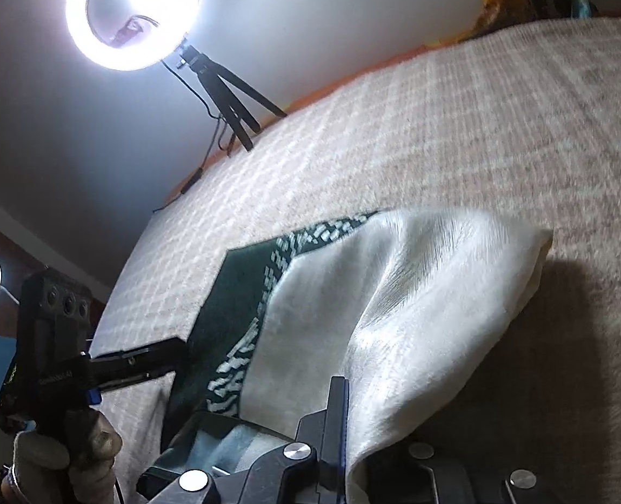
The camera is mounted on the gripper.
> I'd like the distance from the camera to pixel (x=573, y=128). (Unit: cm) Answer in JSON.
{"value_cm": 15.4}
> Check which of pixel (x=464, y=120) and pixel (x=336, y=501) is farther from the camera. Answer in JSON.
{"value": "pixel (x=464, y=120)"}
> Find the distance between pixel (x=592, y=90) and the camera. (Unit: cm) Answer in JSON.
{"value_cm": 16.1}
> How much distance separates the camera from pixel (x=277, y=213), in cm? Answer in JSON.
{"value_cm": 32.3}
> Please report the distance between the lens and pixel (x=502, y=107). (Unit: cm) Answer in JSON.
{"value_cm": 21.0}
> Along the viewing direction, how far away is pixel (x=372, y=129), in cm? Answer in JSON.
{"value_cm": 30.7}
> I need the actual distance from pixel (x=464, y=120) to pixel (x=502, y=107), not the on-screen one. (Unit: cm) Answer in JSON.
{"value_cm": 3.4}
